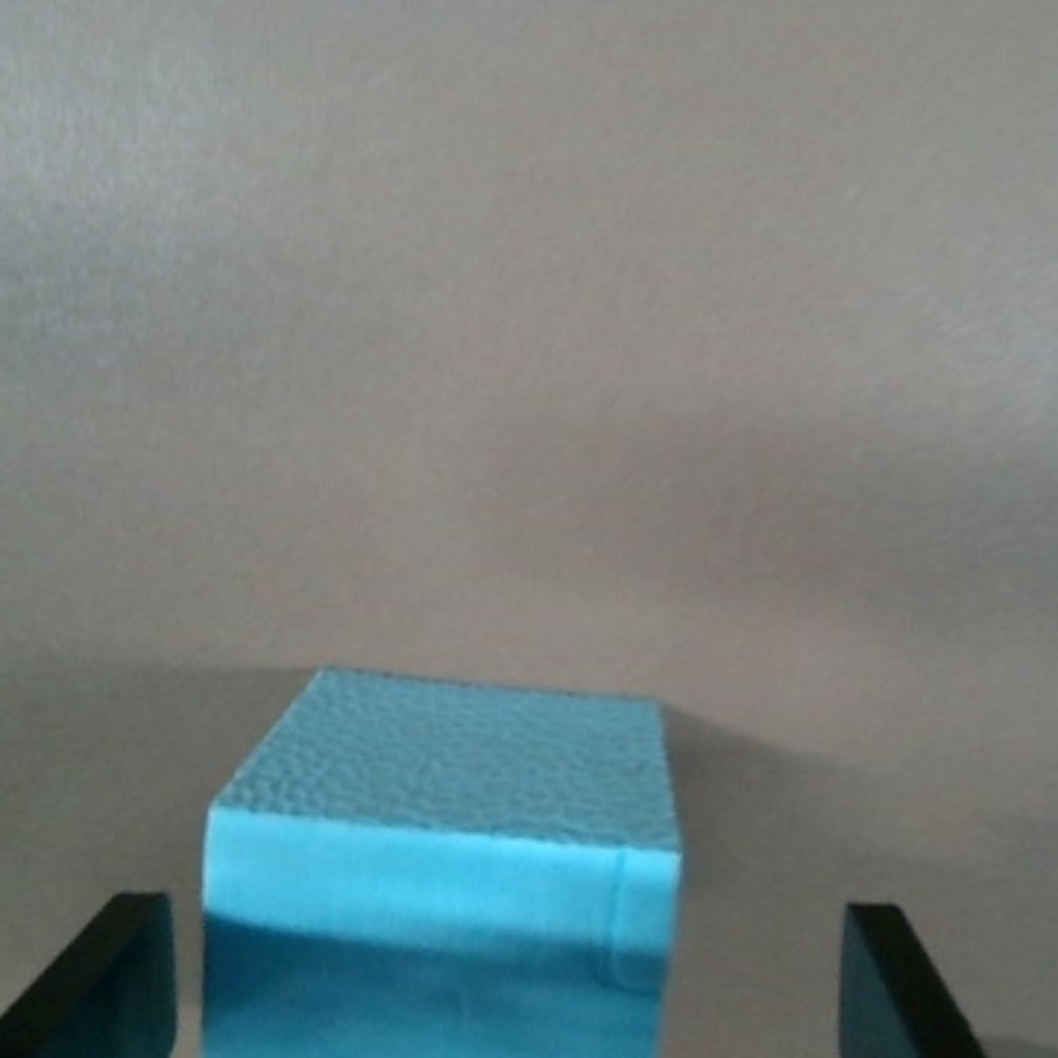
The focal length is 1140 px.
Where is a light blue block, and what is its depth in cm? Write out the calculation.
Pixel: (444, 860)
Edges: (207, 943), (667, 955)
Span in pixels = √((667 - 207)² + (955 - 943)²) = 460 px
Physical span ≈ 5.6 cm
Depth = focal length × physical span / span in pixels = 1140 × 5.6 / 460 = 13.9 cm
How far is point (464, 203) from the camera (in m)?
0.183
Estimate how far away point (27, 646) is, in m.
0.195
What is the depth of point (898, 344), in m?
0.185
